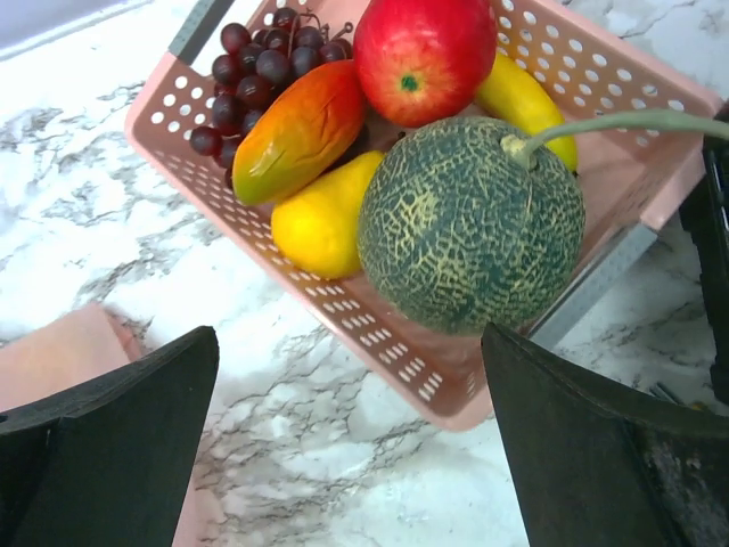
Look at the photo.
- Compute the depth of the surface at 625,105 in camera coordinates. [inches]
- 9.8in
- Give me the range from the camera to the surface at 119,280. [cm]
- 39.5cm
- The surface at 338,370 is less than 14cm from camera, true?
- No
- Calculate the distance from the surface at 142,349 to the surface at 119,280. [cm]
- 6.6cm
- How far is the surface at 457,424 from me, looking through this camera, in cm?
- 23.1cm
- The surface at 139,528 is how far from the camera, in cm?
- 9.7cm
